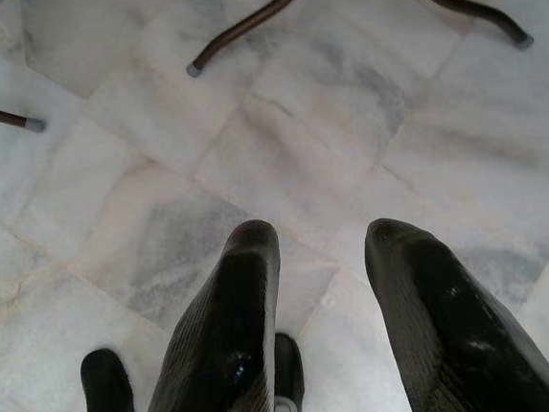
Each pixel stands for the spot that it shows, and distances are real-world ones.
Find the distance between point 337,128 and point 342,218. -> 17.0 cm
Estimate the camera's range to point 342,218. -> 67.9 cm
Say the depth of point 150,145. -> 75.1 cm
